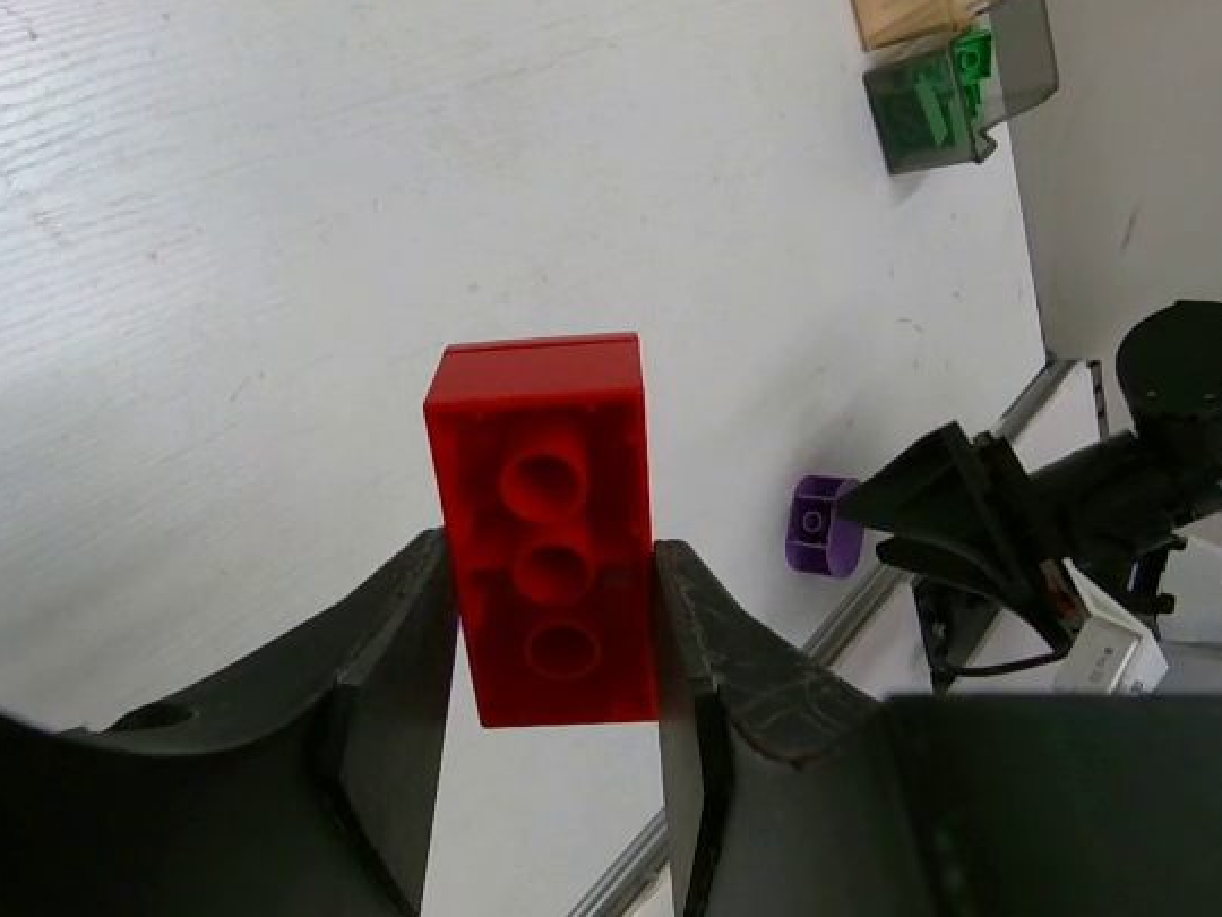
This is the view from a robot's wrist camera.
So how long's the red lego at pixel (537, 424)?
0.066 m
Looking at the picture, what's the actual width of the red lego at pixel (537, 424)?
0.031 m
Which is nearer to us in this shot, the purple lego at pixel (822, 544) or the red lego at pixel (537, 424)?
the red lego
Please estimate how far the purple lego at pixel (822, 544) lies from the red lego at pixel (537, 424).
0.453 m
